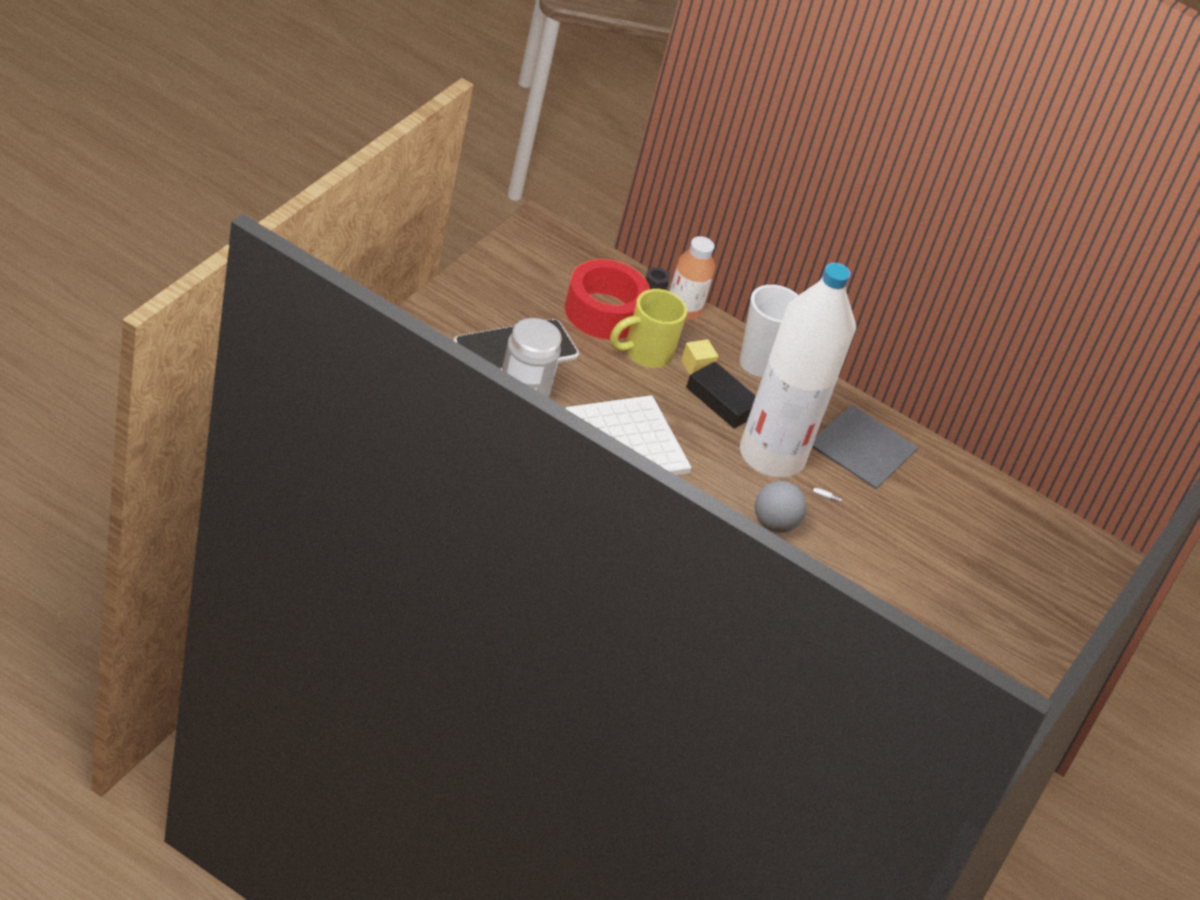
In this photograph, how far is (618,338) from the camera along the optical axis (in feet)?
9.924

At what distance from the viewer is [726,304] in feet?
11.768

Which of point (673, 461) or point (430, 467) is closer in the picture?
point (430, 467)

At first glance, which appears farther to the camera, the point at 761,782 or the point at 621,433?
the point at 621,433

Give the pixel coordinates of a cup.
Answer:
[763,326]

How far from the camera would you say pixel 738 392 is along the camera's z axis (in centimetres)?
296.0

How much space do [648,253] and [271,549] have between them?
106.2cm

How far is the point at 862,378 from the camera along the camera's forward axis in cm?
351.5

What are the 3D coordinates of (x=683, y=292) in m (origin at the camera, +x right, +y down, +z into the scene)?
(0.112, -0.211, 3.051)

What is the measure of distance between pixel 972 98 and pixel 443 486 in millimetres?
1056

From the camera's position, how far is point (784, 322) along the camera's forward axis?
2766 millimetres

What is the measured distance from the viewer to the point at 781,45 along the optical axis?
10.717ft

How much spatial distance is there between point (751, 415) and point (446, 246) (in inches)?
62.97

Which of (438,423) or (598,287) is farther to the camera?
(598,287)

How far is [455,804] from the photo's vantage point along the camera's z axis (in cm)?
285.1

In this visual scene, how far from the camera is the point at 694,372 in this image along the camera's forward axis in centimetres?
297.1

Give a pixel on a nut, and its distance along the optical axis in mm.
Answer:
[657, 278], 3128 mm

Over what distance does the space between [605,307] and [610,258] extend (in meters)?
0.167

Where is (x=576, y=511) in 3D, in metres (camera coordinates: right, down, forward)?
(-0.025, 0.066, 2.435)
